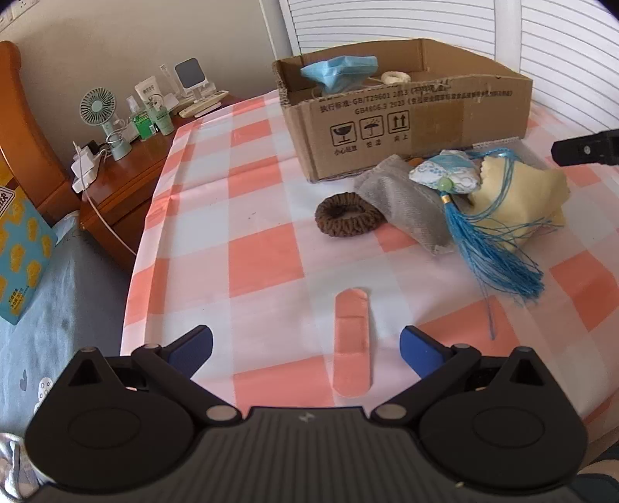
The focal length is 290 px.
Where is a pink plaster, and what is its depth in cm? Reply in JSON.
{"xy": [352, 344], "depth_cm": 15.7}
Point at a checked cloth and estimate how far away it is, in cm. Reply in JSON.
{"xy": [263, 248], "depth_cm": 22.1}
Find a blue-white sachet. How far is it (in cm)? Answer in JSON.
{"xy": [445, 176], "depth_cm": 16.7}
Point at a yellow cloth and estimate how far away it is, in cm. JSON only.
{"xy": [518, 201], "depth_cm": 14.4}
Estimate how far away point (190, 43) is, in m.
0.68
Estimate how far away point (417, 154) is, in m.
0.24
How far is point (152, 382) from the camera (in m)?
0.07
